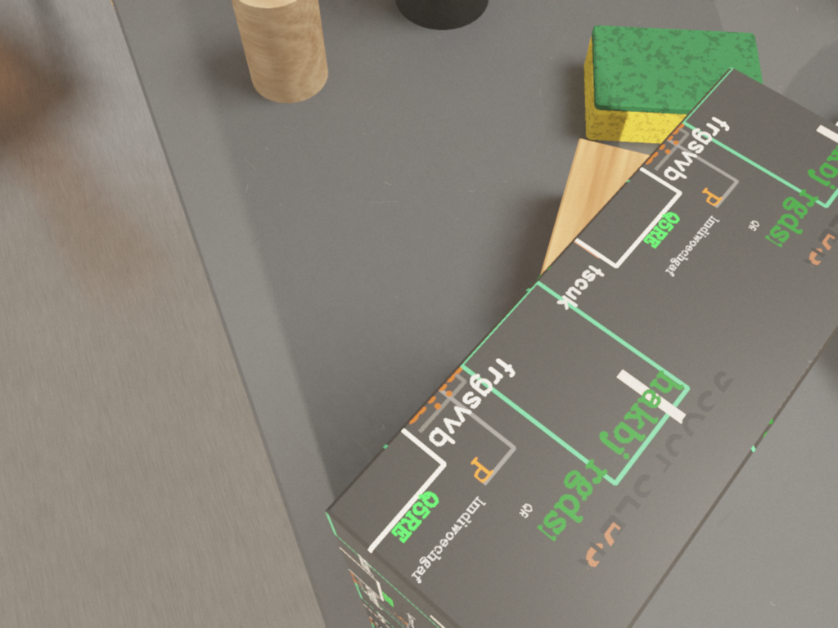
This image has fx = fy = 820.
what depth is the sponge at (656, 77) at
~17.6 in.
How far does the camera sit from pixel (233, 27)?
~20.1 in.
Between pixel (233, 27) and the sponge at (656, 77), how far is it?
~10.1 in.
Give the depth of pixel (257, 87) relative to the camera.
~18.9 in.
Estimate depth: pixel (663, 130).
~17.9 in.
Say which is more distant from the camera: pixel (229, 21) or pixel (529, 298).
Pixel (229, 21).
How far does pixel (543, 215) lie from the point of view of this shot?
~17.5 in.
